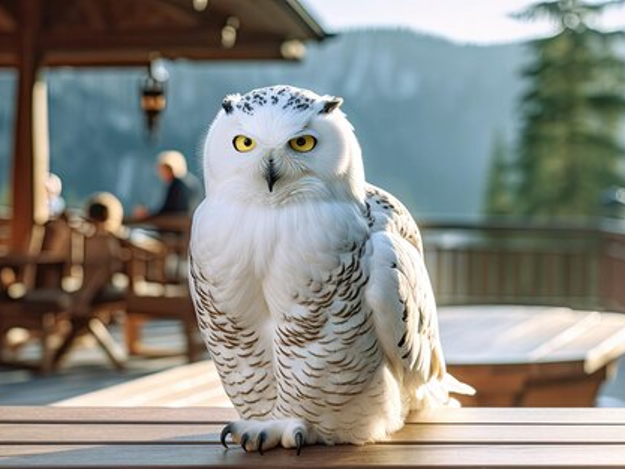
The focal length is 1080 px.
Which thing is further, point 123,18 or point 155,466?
point 123,18

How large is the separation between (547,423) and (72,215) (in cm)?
665

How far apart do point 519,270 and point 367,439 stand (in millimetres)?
7483

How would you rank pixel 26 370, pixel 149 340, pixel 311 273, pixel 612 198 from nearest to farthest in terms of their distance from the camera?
pixel 311 273
pixel 26 370
pixel 149 340
pixel 612 198

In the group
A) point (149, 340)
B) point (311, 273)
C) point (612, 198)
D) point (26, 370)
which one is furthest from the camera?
point (612, 198)

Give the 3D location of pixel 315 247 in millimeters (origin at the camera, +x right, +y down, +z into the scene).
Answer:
(4, 18, 1472)

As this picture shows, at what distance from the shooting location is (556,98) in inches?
909

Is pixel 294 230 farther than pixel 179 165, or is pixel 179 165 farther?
pixel 179 165

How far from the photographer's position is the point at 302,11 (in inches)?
287

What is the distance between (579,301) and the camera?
925cm

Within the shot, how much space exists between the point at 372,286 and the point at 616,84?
81.0 ft

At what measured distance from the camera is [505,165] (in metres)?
27.0

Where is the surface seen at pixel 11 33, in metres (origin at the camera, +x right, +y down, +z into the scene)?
(-2.49, -1.66, 8.90)

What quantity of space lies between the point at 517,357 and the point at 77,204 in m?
33.2

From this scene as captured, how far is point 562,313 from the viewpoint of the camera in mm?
4947

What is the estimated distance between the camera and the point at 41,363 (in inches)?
258

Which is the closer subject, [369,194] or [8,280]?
[369,194]

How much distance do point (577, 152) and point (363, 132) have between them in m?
16.7

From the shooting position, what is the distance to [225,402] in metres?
3.04

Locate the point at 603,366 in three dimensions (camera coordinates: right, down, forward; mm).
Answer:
(1101, 500, 4133)

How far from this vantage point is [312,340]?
151cm

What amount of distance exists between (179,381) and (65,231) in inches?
147

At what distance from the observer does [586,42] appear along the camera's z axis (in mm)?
23116
